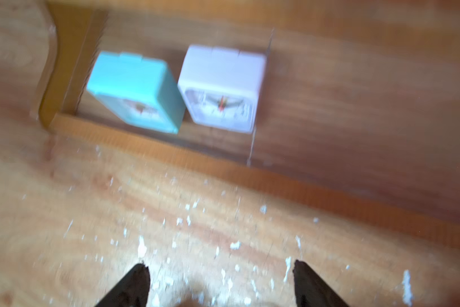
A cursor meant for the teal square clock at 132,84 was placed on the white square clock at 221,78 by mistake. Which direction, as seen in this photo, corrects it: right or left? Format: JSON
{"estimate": "left"}
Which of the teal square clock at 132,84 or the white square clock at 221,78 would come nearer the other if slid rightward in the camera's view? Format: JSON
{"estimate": "the teal square clock"}
